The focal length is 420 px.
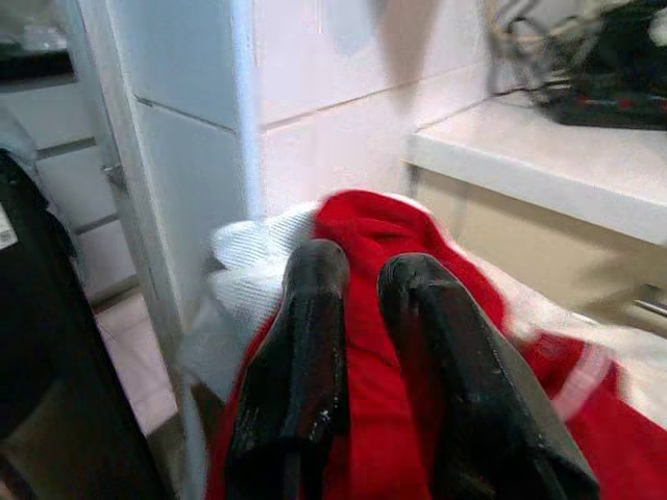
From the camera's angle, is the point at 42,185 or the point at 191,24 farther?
the point at 42,185

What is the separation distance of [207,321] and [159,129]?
0.162 meters

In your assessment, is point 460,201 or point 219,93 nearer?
point 219,93

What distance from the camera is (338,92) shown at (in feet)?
1.009

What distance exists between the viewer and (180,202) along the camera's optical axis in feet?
1.173

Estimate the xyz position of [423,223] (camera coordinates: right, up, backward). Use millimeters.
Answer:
(52, 11, -232)

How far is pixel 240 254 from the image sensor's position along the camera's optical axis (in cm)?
25.6

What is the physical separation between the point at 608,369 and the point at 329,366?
19.6 cm

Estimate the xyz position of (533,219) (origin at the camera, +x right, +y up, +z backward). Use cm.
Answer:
(19.5, 2.3, -39.8)

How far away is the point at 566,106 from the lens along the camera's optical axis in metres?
0.483

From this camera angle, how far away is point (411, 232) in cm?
22.2

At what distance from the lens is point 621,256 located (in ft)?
1.169

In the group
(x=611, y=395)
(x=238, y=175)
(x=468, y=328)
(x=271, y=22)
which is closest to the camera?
(x=468, y=328)

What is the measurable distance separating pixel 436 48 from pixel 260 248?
26.8 cm

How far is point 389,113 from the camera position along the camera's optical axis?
1.222 feet

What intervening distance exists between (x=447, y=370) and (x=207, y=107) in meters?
0.262

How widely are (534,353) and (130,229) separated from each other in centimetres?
36.2

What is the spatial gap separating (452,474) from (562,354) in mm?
167

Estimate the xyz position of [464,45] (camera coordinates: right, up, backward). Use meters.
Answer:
(0.138, 0.202, -0.426)

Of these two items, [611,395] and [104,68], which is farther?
[104,68]

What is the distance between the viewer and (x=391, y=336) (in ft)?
0.300

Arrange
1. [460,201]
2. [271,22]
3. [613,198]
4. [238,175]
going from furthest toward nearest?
[460,201]
[613,198]
[238,175]
[271,22]

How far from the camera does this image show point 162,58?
0.938 ft
